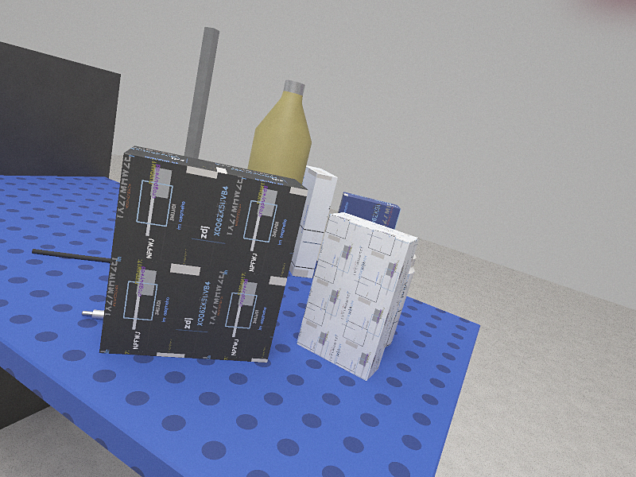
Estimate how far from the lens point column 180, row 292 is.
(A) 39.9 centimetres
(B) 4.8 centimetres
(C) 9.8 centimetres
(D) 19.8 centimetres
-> (A)
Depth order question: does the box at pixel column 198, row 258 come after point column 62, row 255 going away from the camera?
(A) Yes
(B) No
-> (B)
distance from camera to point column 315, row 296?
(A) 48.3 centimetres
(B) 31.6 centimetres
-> (A)
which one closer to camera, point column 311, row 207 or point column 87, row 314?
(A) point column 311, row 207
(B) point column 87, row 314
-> (B)
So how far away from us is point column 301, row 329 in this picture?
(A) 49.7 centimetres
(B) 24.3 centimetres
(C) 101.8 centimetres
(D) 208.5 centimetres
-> (A)
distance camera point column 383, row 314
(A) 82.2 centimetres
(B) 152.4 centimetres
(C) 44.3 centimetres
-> (C)
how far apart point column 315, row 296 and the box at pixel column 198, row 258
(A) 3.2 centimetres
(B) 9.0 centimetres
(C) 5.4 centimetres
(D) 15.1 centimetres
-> (D)
